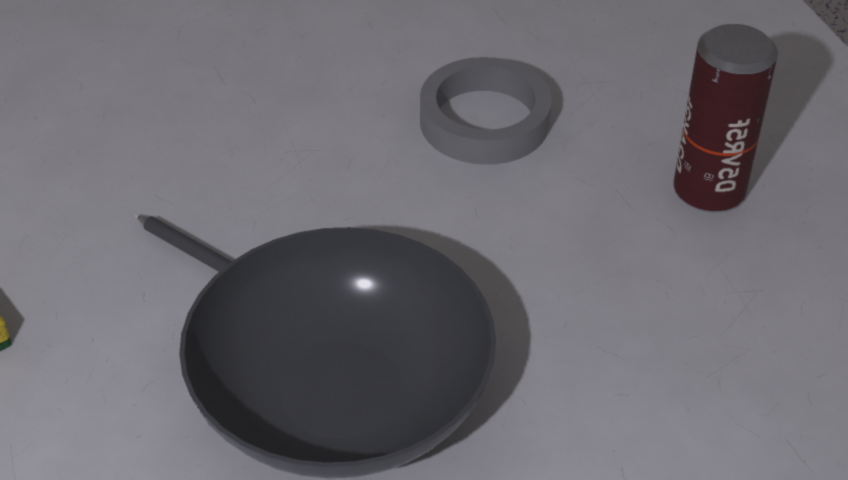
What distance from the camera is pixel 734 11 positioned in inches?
46.13

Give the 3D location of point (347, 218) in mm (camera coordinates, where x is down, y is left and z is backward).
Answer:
(-15, 55, -990)

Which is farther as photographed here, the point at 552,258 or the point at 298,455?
the point at 552,258

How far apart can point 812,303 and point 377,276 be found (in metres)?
0.30

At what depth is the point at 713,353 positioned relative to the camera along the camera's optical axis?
0.90 meters

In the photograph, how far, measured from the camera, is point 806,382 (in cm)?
88.4

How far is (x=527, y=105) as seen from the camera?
107.8 cm

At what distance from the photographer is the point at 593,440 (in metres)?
0.85

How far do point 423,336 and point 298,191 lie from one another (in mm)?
178

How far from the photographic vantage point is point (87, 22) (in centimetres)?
115.8

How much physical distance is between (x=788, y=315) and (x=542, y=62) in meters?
0.31

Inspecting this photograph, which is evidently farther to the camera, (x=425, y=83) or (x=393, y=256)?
(x=425, y=83)

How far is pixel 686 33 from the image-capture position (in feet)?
3.77

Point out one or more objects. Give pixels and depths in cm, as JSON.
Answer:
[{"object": "bowl", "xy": [338, 351], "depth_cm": 89.6}]

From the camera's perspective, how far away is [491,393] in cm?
87.7

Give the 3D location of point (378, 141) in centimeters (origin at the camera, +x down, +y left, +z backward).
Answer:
(-7.5, 3.5, -105.1)

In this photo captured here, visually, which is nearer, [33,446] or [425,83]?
[33,446]

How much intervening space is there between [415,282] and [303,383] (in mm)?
99
